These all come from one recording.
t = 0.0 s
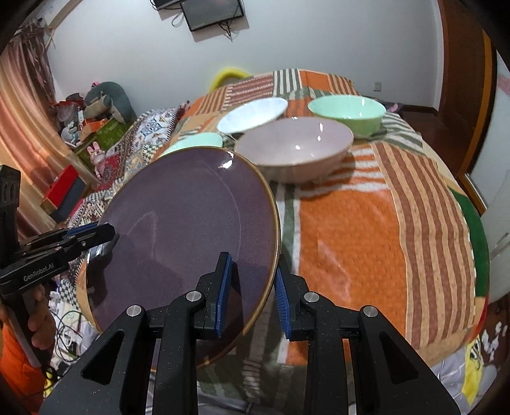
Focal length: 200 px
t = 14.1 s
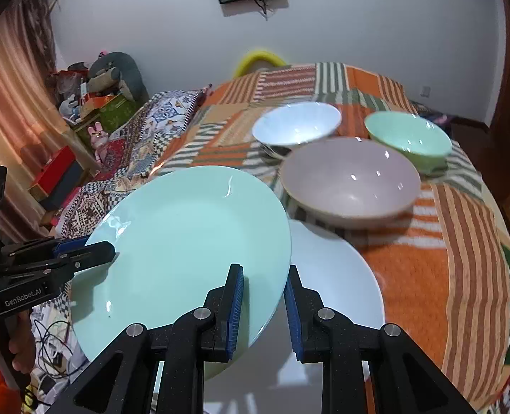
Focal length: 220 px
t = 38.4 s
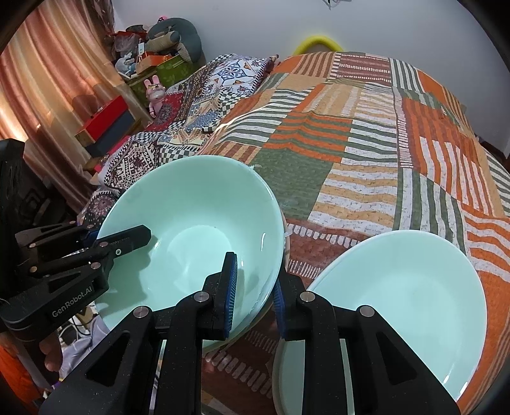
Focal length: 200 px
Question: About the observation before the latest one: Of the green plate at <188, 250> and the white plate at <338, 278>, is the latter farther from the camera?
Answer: yes

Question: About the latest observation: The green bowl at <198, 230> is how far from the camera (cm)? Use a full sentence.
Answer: The green bowl at <198, 230> is at a depth of 16.8 centimeters.

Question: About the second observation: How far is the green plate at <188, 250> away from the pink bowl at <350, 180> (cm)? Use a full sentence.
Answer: The Euclidean distance from the green plate at <188, 250> to the pink bowl at <350, 180> measures 21.5 centimeters.

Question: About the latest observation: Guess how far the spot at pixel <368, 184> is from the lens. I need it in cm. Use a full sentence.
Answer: Along the camera's viewing axis, the spot at pixel <368, 184> is 18.6 centimeters out.

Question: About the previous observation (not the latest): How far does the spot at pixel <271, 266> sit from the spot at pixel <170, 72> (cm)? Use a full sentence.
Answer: The estimated distance from the spot at pixel <271, 266> to the spot at pixel <170, 72> is 173.9 centimeters.

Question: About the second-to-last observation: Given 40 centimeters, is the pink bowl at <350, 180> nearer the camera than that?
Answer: yes

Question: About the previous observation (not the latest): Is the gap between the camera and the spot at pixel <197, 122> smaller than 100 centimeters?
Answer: yes

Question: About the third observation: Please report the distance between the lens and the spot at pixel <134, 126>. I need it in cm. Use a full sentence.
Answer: In camera coordinates, the spot at pixel <134, 126> has a depth of 81.2 centimeters.

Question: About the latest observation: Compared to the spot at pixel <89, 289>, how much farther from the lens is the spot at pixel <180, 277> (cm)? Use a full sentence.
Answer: The additional distance from the camera to the spot at pixel <180, 277>, beyond the spot at pixel <89, 289>, is 7.5 centimeters.

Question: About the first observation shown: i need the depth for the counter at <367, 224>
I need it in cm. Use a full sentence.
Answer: From the lens, the counter at <367, 224> is about 17.8 centimeters away.

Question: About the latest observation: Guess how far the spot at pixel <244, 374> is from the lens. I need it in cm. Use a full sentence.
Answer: The camera sees the spot at pixel <244, 374> at a depth of 11.4 centimeters.

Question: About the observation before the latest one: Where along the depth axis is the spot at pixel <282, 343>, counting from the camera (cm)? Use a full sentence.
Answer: The distance from the camera to the spot at pixel <282, 343> is 15.9 centimeters.

